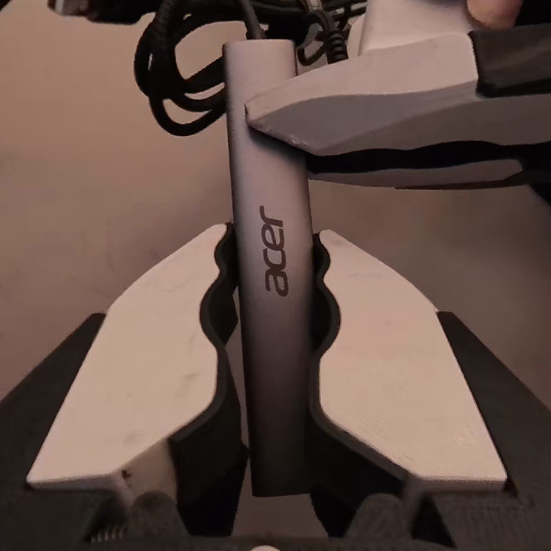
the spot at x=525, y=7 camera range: 10 cm
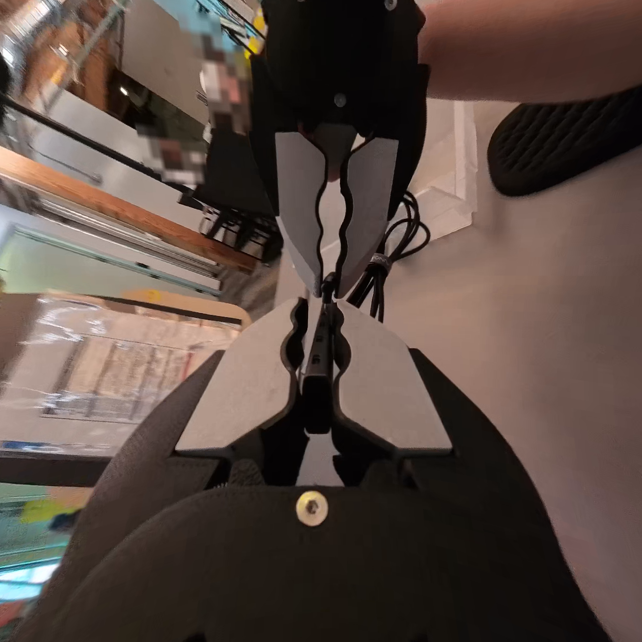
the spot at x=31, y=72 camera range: 339 cm
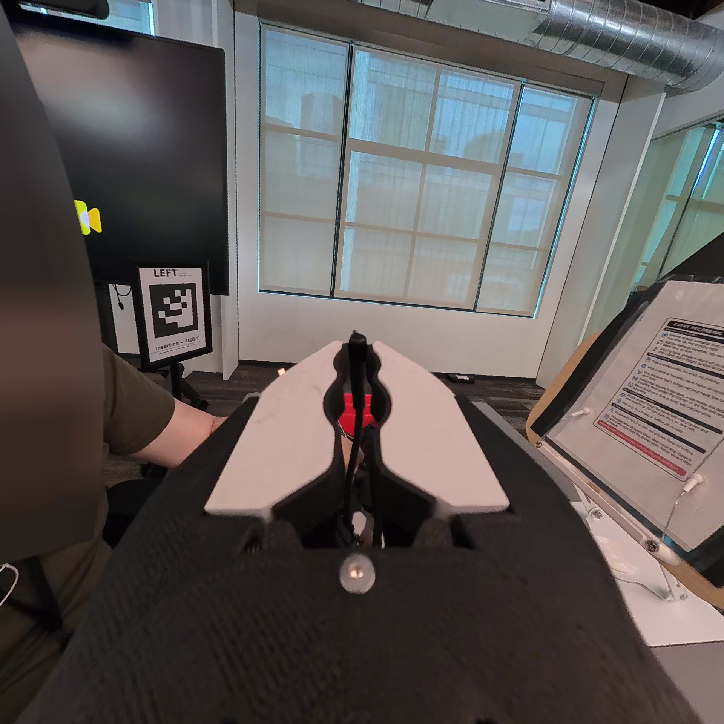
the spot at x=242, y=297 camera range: 289 cm
